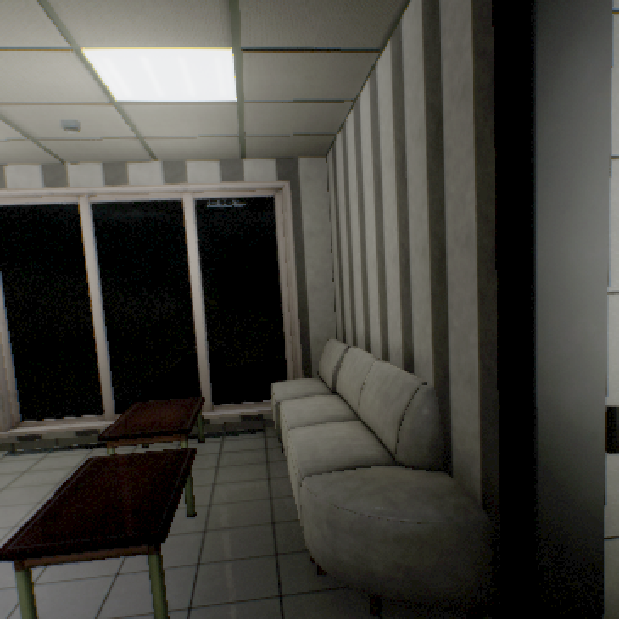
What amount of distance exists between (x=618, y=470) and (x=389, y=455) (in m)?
1.57

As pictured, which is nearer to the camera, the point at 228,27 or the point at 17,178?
the point at 228,27

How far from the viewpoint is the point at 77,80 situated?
166 inches

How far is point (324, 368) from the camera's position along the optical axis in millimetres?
6238

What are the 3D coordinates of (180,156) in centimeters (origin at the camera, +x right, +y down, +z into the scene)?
(-145, -169, 650)

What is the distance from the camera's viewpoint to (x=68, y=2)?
317cm

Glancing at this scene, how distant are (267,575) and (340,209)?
405cm

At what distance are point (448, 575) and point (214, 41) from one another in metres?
3.44

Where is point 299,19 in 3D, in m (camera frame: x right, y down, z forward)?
(-0.05, -1.69, 3.45)

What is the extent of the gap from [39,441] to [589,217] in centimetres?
660

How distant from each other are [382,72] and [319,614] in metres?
3.55

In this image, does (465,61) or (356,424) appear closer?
(465,61)

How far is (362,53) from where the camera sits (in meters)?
3.95

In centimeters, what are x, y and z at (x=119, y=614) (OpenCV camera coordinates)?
(-104, 168, 286)

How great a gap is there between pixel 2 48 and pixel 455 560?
4.03 metres

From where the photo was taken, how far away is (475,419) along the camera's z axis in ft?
8.41

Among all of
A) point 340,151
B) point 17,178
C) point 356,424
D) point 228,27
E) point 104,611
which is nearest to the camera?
point 104,611

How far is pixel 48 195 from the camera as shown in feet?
21.8

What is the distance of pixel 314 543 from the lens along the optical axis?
9.55 ft

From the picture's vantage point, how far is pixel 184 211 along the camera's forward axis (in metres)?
6.92

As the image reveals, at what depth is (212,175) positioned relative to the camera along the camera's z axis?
677 cm

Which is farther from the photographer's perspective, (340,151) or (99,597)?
(340,151)

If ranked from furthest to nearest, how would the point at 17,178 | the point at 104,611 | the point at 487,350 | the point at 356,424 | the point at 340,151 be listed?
1. the point at 17,178
2. the point at 340,151
3. the point at 356,424
4. the point at 104,611
5. the point at 487,350
